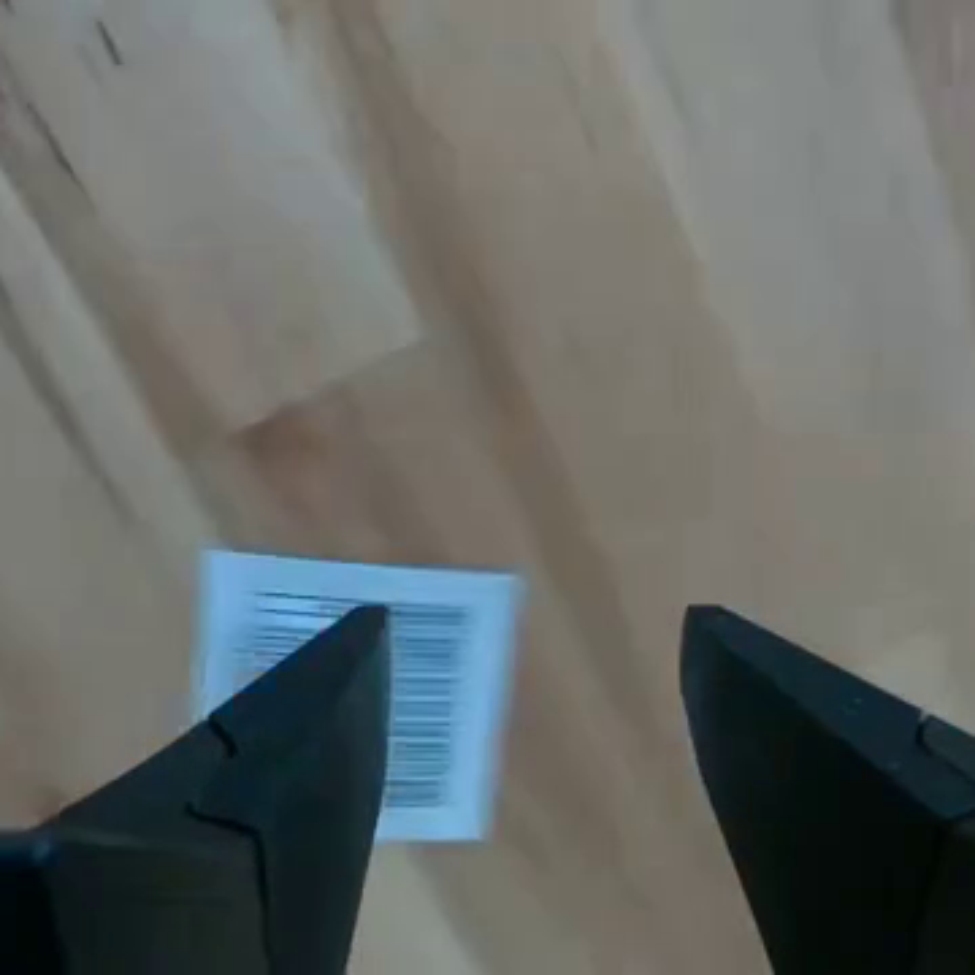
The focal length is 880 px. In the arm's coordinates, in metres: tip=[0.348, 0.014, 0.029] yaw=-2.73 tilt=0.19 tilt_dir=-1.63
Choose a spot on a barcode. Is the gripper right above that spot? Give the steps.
Barcode: at (431, 700)
Where the gripper would land: (511, 553)
Gap right in the image ≈ -0.013 m
Gap up in the image ≈ -0.026 m
Image right, in the arm's axes = (cos(yaw), sin(yaw)) = (cos(-2.73), sin(-2.73)) = (-0.916, -0.400)
Image up, in the arm's axes = (-sin(yaw), cos(yaw)) = (0.400, -0.916)
Move = gap right × image right + gap up × image up = -0.013 × (-0.916, -0.400) + (-0.026) × (0.400, -0.916) = (0.002, 0.029) m
Target = tip + move = (0.348, 0.014) + (0.002, 0.029) = (0.350, 0.043) m
Distance to move = √(0.002² + 0.029²) = 0.029 m
Lined up (within 0.02 m)? 0.029 ≥ 0.02, so no
